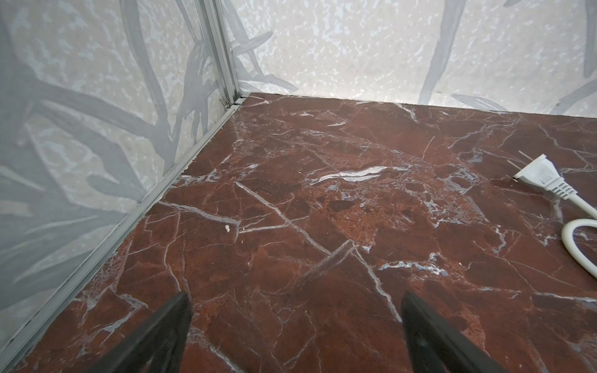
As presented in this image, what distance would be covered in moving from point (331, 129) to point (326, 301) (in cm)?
23.2

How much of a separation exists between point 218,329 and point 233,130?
0.262 metres

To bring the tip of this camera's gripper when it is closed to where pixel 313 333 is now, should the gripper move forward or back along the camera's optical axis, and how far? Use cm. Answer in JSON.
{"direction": "forward", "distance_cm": 5.9}

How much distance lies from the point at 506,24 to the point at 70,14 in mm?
543

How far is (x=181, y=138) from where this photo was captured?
1.222 ft

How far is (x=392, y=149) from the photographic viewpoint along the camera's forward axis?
288mm

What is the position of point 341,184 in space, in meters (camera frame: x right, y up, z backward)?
(0.052, 0.002, -0.249)

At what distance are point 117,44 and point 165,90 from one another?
0.254 feet

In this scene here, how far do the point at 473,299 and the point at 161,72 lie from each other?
1.467ft

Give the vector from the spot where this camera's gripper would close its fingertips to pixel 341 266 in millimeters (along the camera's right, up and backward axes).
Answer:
(40, -16, -91)

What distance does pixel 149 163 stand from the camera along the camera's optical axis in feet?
1.044

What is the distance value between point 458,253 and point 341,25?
35.6 cm

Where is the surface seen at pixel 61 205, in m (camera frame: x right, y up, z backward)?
(-0.256, -0.020, -0.227)

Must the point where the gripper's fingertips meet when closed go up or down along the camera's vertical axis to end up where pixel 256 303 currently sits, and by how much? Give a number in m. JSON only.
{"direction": "down", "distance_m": 0.037}

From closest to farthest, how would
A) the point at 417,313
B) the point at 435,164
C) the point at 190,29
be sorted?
the point at 417,313 < the point at 435,164 < the point at 190,29

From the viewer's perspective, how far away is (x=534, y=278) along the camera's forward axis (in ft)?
0.559

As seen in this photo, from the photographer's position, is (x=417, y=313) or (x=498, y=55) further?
(x=498, y=55)

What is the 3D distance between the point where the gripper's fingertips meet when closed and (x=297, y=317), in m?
0.079

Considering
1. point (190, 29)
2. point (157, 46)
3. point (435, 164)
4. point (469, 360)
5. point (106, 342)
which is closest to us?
point (469, 360)

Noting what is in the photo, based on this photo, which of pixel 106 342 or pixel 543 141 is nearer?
pixel 106 342

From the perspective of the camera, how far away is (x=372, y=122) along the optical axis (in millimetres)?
334

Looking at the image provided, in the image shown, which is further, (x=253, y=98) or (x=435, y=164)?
(x=253, y=98)

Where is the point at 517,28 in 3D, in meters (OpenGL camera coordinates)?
(0.319, 0.212, -0.302)

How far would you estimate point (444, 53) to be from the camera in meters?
0.342

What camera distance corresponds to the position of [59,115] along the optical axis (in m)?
0.216

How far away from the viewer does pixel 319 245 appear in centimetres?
19.9

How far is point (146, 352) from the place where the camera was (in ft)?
0.226
